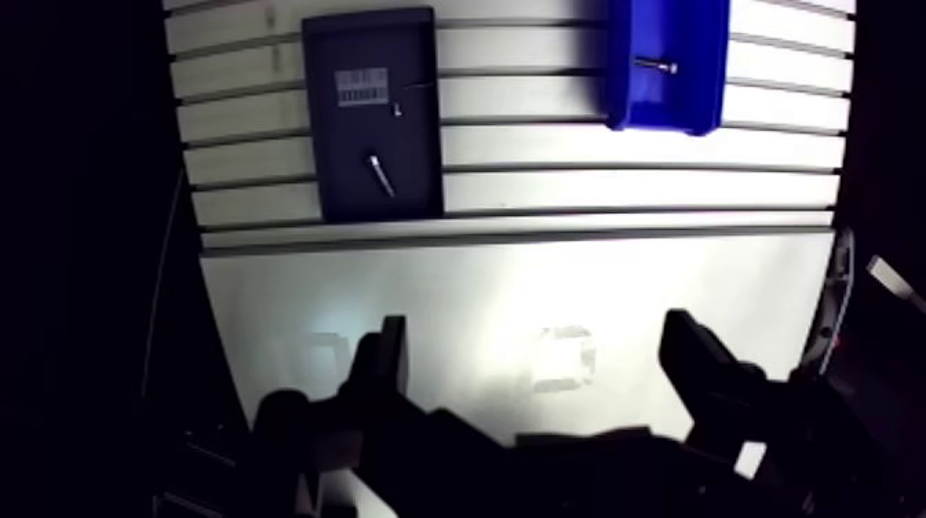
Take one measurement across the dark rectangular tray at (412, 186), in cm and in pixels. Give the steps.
Physical span ~ 12.8 cm
Opposite edges: (309, 119), (438, 112)
Apparent span = sqrt((438 - 309)**2 + (119 - 112)**2) = 129 px
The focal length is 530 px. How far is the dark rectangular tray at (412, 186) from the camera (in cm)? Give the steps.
Distance = focal length * physical span / apparent span = 530 * 12.8 / 129 = 52.6 cm
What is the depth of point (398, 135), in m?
0.518
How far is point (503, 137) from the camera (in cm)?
52.5
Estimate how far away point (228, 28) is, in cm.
47.3
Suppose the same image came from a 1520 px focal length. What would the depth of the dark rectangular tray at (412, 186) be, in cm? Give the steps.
Distance = focal length * physical span / apparent span = 1520 * 12.8 / 129 = 150.8 cm
